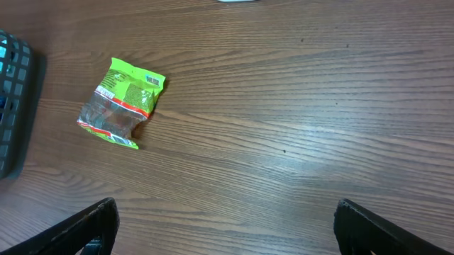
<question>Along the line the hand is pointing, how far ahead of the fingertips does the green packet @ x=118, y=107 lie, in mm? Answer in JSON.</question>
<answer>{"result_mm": 348}</answer>
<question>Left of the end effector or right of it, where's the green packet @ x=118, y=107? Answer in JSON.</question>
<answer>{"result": "left"}</answer>
